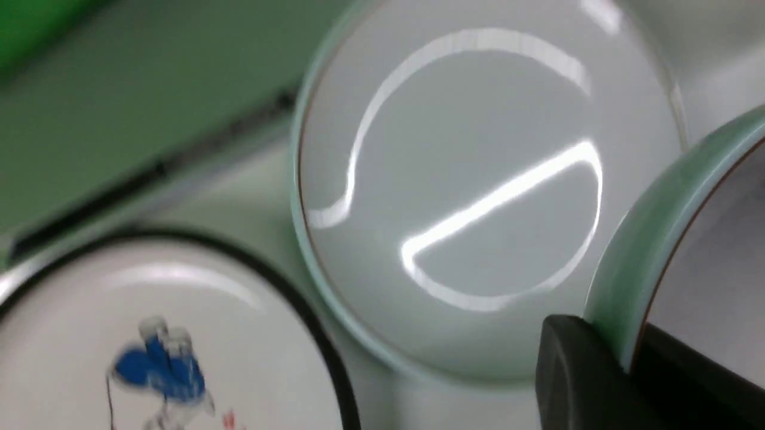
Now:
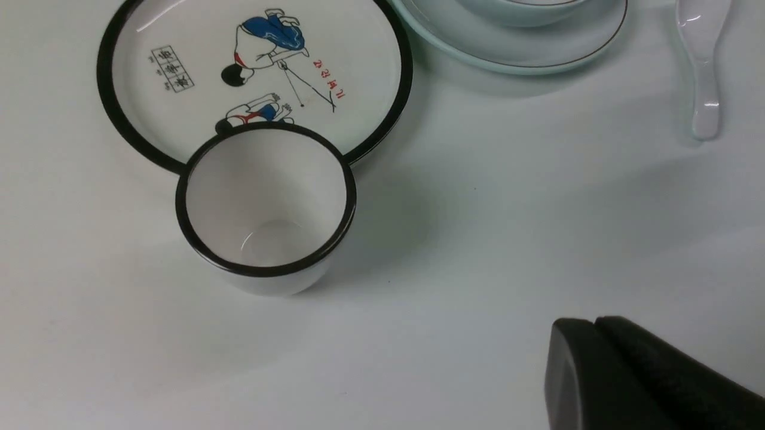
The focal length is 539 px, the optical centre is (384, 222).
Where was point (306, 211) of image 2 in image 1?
out of view
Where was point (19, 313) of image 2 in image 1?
out of view
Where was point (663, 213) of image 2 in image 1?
out of view
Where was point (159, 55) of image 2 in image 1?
out of view
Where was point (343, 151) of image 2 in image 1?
out of view
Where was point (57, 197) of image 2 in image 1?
out of view
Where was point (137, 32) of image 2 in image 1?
out of view
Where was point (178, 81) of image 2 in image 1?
out of view
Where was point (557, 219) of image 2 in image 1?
out of view
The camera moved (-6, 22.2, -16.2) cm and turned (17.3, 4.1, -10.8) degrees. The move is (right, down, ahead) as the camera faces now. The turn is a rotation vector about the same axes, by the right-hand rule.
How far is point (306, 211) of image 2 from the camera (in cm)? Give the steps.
In image 1: out of view, so can't triangulate
Depth by eye ~ 29.1 cm
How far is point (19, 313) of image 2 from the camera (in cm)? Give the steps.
In image 1: out of view, so can't triangulate
Depth by eye ~ 27.4 cm
